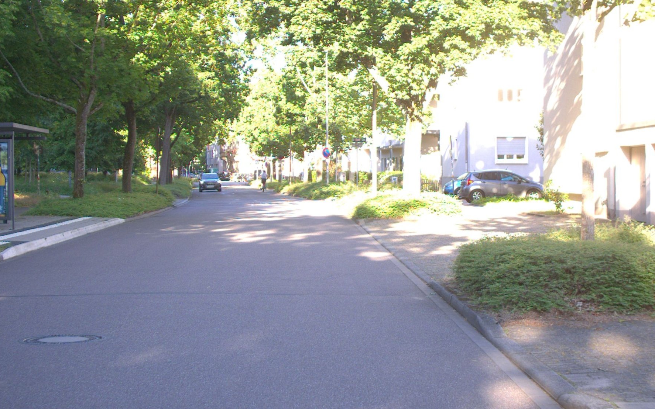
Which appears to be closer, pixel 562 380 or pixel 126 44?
pixel 562 380

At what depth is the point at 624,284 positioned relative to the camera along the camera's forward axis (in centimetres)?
1281

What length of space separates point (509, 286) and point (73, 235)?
1675 cm

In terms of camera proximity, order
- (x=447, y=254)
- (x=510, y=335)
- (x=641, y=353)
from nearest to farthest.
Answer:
(x=641, y=353) < (x=510, y=335) < (x=447, y=254)

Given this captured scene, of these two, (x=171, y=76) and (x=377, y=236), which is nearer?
(x=377, y=236)

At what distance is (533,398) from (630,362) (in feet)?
5.10

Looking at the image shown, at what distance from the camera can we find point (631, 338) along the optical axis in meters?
11.7

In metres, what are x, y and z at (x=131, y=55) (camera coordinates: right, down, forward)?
(-6.17, -4.66, 39.73)

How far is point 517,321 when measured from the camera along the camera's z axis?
41.3ft

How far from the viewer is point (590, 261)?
43.4ft

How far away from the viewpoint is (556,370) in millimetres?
10345

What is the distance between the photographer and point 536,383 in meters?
10.0

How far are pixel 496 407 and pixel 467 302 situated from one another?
553 cm

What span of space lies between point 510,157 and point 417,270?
1997 inches

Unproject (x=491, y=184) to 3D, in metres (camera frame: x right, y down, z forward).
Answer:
(7.53, -0.88, 57.97)

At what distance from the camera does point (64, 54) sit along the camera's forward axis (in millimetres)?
40671

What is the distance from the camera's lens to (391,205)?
37.0m

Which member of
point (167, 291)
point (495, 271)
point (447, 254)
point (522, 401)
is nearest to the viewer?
point (522, 401)

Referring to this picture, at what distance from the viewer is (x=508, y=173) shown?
58.0 metres

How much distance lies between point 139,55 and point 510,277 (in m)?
31.3

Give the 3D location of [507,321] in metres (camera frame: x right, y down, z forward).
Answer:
(1.81, 1.17, 12.73)

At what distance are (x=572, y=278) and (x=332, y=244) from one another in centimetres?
1362

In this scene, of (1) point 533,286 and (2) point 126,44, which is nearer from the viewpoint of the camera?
(1) point 533,286
